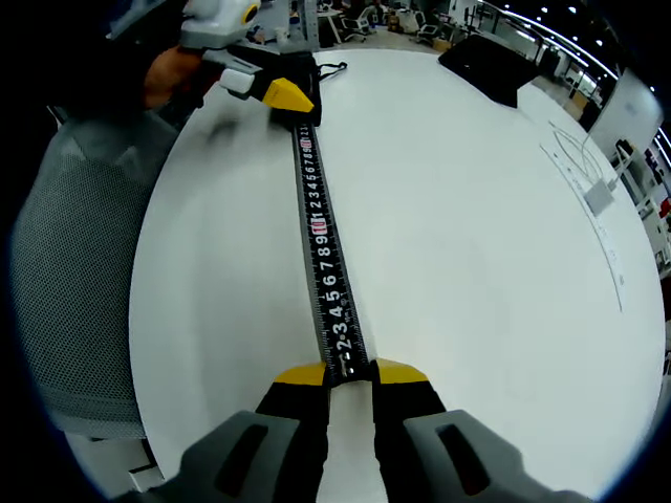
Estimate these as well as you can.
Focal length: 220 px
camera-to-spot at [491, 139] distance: 21 cm
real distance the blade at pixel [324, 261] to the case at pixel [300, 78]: 18 cm
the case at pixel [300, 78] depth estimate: 16 cm
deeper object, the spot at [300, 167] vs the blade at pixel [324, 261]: The spot at [300, 167]
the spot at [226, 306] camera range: 14 cm
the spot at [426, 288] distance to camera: 14 cm
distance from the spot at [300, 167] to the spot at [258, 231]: 6 cm
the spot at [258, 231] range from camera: 16 cm
